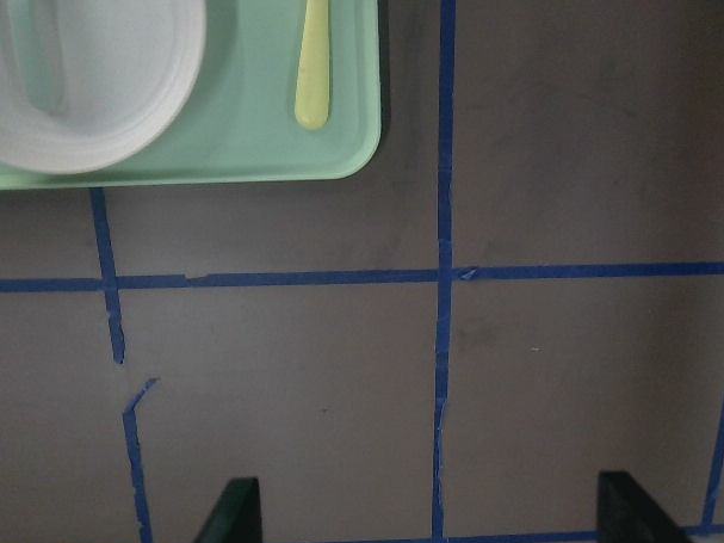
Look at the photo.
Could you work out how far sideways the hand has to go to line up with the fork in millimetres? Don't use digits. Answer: Left by fifty-eight millimetres
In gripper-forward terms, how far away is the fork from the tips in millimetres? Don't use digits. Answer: Two hundred seventeen millimetres
